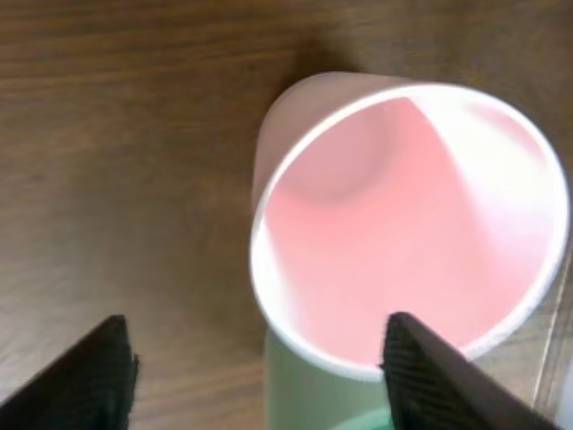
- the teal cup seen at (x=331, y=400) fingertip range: 5.9 cm
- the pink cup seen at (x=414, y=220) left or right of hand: right
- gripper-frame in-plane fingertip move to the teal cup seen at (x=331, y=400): 2.0 cm right and 4.9 cm down
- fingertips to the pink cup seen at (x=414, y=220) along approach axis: 7.0 cm
